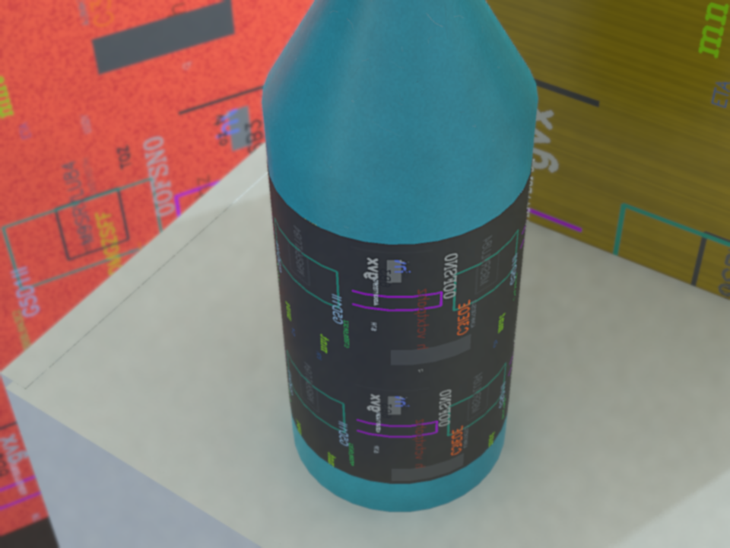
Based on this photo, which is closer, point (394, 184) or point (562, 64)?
point (394, 184)

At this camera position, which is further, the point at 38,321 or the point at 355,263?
the point at 38,321

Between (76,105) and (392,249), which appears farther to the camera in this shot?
(76,105)

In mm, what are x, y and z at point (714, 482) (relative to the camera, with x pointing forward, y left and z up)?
(401, -108, -64)

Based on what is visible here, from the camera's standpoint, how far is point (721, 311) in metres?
0.450

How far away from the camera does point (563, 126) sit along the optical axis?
0.444 meters

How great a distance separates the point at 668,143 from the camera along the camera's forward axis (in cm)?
42.4

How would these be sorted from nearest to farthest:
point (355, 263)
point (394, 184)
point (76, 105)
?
point (394, 184)
point (355, 263)
point (76, 105)

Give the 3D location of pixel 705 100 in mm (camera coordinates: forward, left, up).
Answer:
(405, -106, 54)

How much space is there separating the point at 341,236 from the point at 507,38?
0.063 metres

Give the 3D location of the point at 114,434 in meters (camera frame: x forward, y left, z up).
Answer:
(0.418, 0.081, -0.052)

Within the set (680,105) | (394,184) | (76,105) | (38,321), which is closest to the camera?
(394,184)

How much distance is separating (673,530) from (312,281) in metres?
0.141

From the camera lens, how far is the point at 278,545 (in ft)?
1.272

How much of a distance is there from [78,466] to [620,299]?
0.195 m

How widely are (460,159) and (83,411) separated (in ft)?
0.603

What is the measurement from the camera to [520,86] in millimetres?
312

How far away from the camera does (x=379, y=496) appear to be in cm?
39.0

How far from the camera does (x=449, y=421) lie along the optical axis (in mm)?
367

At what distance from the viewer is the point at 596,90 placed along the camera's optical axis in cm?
42.6

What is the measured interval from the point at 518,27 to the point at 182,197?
0.672m

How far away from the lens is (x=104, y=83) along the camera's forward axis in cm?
95.9

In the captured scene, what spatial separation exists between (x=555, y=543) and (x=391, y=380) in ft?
0.264
